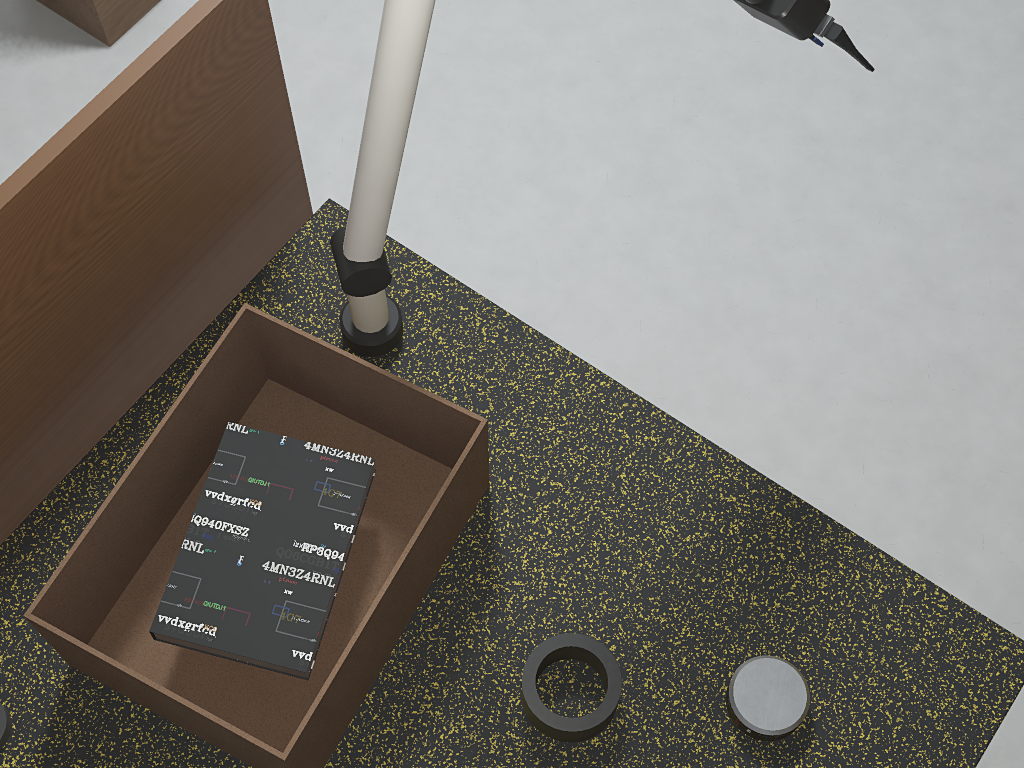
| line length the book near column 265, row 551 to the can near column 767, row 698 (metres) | 0.5 |
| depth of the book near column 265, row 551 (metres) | 1.5 |
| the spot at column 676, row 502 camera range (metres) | 1.7 |
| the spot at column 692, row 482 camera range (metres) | 1.7 |
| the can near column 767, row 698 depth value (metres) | 1.5 |
